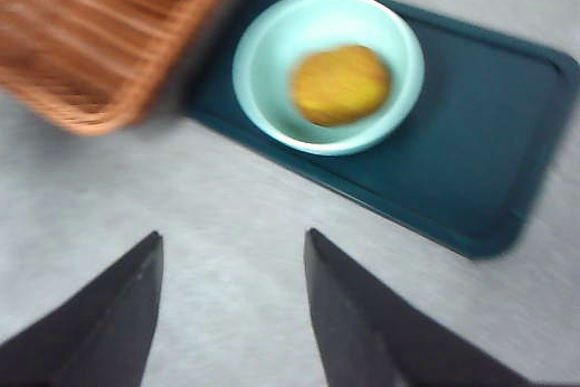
Comparing distances from the fingertips to the orange-yellow fruit and to the teal bowl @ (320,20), the shorter one belongs to the orange-yellow fruit.
Centering the tool tip on the brown wicker basket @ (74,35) calls for a sideways translation of 6 inches to the left.
To be in line with the black tray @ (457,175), the fingertips should slide 6 inches to the right.
